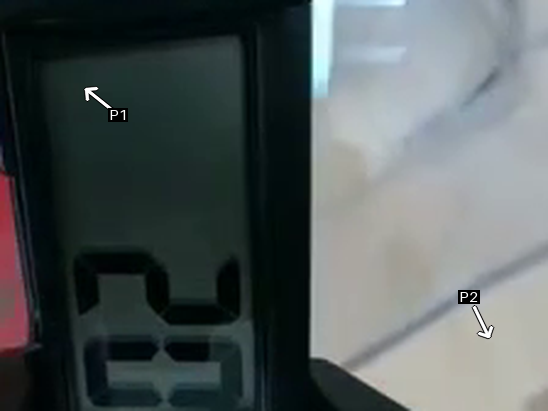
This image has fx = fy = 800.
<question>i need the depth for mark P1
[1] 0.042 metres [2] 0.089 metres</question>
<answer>[2]</answer>
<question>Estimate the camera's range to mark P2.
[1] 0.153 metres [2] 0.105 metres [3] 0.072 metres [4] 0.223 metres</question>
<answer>[4]</answer>
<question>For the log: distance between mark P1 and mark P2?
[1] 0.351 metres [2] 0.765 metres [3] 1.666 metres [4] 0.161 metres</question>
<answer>[4]</answer>
